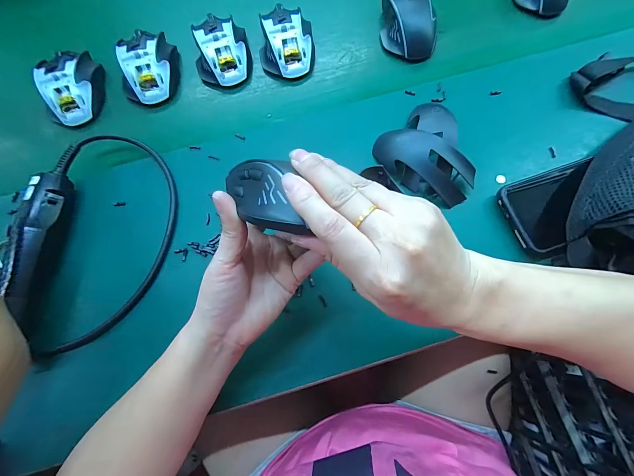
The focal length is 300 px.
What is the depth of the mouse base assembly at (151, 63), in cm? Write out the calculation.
Edges: (146, 31), (146, 106)
True span ≈ 10.2 cm
Apparent span = 106 − 31 = 75 px
Distance = focal length × true span ÷ apparent span = 300 × 10.2 ÷ 75 = 40.8 cm
